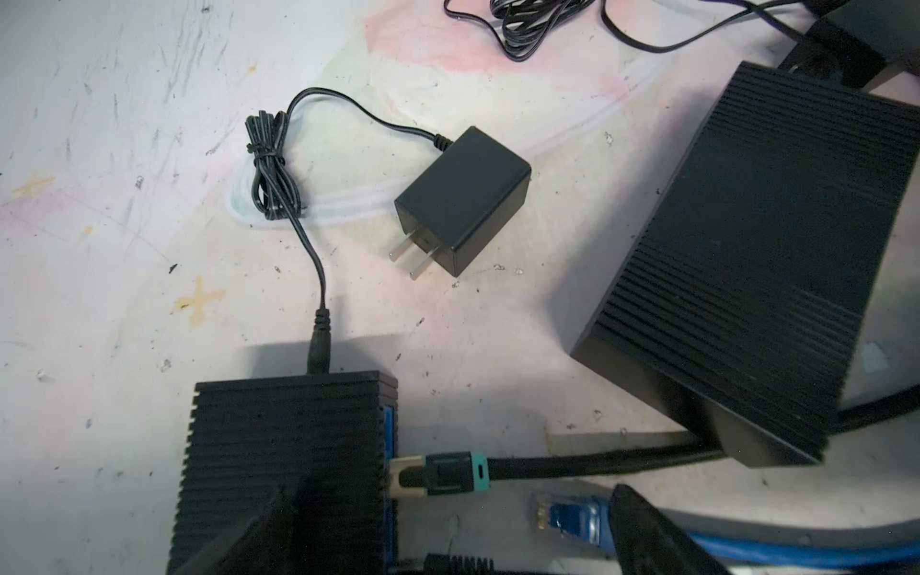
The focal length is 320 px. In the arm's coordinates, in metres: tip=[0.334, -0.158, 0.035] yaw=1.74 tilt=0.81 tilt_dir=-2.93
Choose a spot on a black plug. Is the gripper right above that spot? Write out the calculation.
Black plug: pixel (438, 473)
Going straight down, the gripper lands at: (446, 494)
Error right in the image ≈ -0.002 m
Error up in the image ≈ 0.005 m
Image right, in the arm's axes = (cos(yaw), sin(yaw)) = (cos(1.74), sin(1.74)) = (-0.168, 0.986)
Image up, in the arm's axes = (-sin(yaw), cos(yaw)) = (-0.986, -0.168)
Move = error right × image right + error up × image up = -0.002 × (-0.168, 0.986) + 0.005 × (-0.986, -0.168) = (-0.005, -0.003) m
New position = tip + move = (0.334, -0.158) + (-0.005, -0.003) = (0.329, -0.161) m
Length of the move = √((-0.005)² + (-0.003)²) = 0.006 m
Lined up (within 0.02 m)? 0.006 < 0.02, so yes
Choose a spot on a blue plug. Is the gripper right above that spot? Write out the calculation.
Blue plug: pixel (565, 518)
Going straight down, the gripper lands at: (446, 494)
Error right in the image ≈ 0.041 m
Error up in the image ≈ -0.009 m
Image right, in the arm's axes = (cos(yaw), sin(yaw)) = (cos(1.74), sin(1.74)) = (-0.168, 0.986)
Image up, in the arm's axes = (-sin(yaw), cos(yaw)) = (-0.986, -0.168)
Move = error right × image right + error up × image up = 0.041 × (-0.168, 0.986) + (-0.009) × (-0.986, -0.168) = (0.002, 0.042) m
New position = tip + move = (0.334, -0.158) + (0.002, 0.042) = (0.336, -0.116) m
Length of the move = √(0.002² + 0.042²) = 0.042 m
Lined up (within 0.02 m)? 0.042 ≥ 0.02, so no
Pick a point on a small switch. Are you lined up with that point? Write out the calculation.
Small switch: pixel (289, 437)
Going straight down, the gripper lands at: (446, 494)
Error right in the image ≈ -0.050 m
Error up in the image ≈ 0.017 m
Image right, in the arm's axes = (cos(yaw), sin(yaw)) = (cos(1.74), sin(1.74)) = (-0.168, 0.986)
Image up, in the arm's axes = (-sin(yaw), cos(yaw)) = (-0.986, -0.168)
Move = error right × image right + error up × image up = -0.050 × (-0.168, 0.986) + 0.017 × (-0.986, -0.168) = (-0.008, -0.052) m
New position = tip + move = (0.334, -0.158) + (-0.008, -0.052) = (0.326, -0.210) m
Length of the move = √((-0.008)² + (-0.052)²) = 0.053 m
Lined up (within 0.02 m)? 0.053 ≥ 0.02, so no
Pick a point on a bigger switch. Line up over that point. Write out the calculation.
Bigger switch: pixel (746, 249)
Going straight down, the gripper lands at: (446, 494)
Error right in the image ≈ 0.105 m
Error up in the image ≈ 0.071 m
Image right, in the arm's axes = (cos(yaw), sin(yaw)) = (cos(1.74), sin(1.74)) = (-0.168, 0.986)
Image up, in the arm's axes = (-sin(yaw), cos(yaw)) = (-0.986, -0.168)
Move = error right × image right + error up × image up = 0.105 × (-0.168, 0.986) + 0.071 × (-0.986, -0.168) = (-0.088, 0.092) m
New position = tip + move = (0.334, -0.158) + (-0.088, 0.092) = (0.246, -0.066) m
Length of the move = √((-0.088)² + 0.092²) = 0.127 m
Lined up already (within 0.02 m)? 0.127 ≥ 0.02, so no
